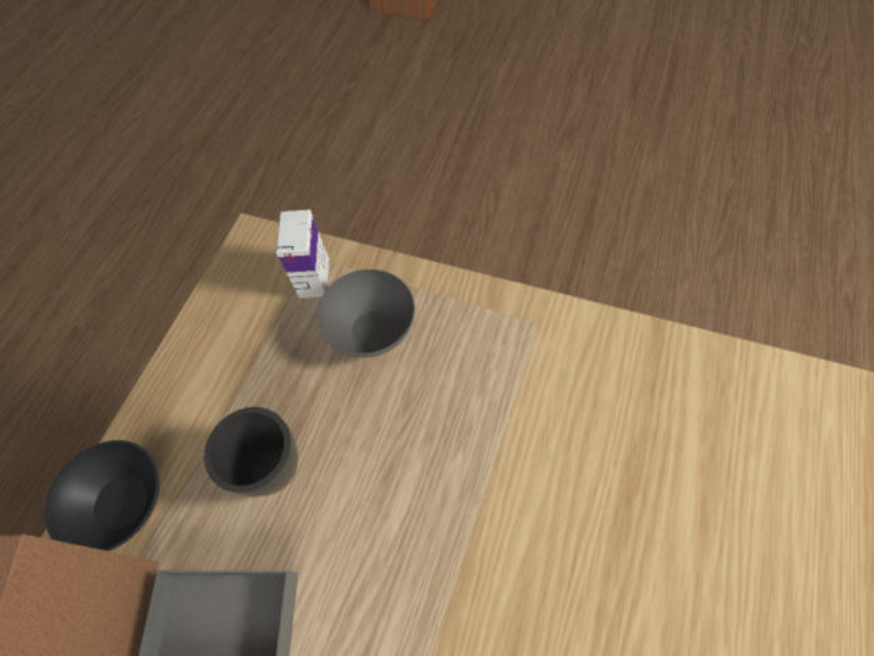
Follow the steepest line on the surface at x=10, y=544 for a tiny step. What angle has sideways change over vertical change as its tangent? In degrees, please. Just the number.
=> 89
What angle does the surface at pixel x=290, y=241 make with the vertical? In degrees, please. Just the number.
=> 90
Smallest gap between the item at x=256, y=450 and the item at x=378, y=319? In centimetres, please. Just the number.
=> 7.2
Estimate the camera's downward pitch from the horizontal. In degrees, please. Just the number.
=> 62
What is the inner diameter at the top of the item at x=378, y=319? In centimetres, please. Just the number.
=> 8.1
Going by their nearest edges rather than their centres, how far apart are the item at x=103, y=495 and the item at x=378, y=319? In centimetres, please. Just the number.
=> 15.7
